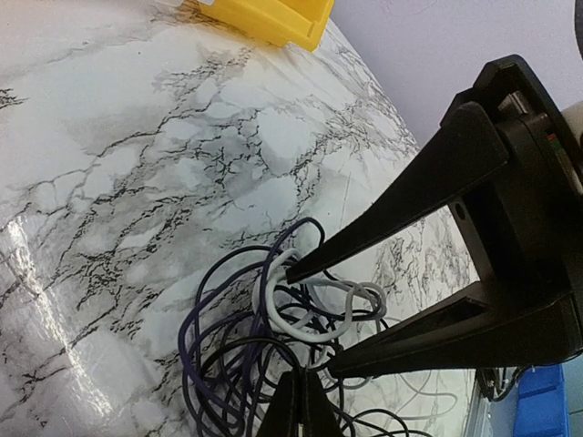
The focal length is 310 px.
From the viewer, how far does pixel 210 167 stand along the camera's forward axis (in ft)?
0.500

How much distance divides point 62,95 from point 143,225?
7.4 centimetres

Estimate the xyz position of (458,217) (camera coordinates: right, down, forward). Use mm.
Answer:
(70, -3, 121)

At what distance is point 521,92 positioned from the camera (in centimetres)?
7.4

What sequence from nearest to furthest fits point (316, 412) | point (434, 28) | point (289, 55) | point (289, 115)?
point (316, 412)
point (289, 115)
point (289, 55)
point (434, 28)

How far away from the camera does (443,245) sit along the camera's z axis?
1.255 feet

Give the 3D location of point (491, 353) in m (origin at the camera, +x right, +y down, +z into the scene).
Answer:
(0.054, 0.036, 0.069)

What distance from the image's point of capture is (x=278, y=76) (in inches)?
9.73

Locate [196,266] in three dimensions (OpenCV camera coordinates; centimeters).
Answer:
(-4.3, 1.8, 12.5)

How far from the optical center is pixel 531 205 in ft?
0.223

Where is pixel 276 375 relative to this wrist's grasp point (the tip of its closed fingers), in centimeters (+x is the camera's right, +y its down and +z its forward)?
(-1.0, 1.6, 3.5)

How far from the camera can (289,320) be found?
0.137 m

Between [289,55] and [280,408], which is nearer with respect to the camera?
[280,408]

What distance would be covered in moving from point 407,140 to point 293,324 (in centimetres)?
42.8

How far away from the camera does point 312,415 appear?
0.065m

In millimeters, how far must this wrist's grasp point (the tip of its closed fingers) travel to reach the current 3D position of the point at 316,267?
40

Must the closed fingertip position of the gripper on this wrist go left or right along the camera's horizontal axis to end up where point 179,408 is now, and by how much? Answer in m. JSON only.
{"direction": "left", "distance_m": 0.044}

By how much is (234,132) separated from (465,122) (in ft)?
0.448

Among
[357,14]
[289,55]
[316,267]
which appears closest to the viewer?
[316,267]

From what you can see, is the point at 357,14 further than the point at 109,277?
Yes

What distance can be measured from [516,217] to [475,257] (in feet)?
0.147

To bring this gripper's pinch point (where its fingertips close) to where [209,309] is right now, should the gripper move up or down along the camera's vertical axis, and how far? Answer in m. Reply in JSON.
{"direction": "up", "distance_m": 0.018}

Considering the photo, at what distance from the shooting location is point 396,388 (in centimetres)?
18.7

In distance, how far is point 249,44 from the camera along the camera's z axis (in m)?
0.237

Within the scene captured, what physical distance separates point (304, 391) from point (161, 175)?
107 mm

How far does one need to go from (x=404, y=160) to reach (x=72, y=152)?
393 millimetres

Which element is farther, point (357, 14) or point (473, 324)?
point (357, 14)
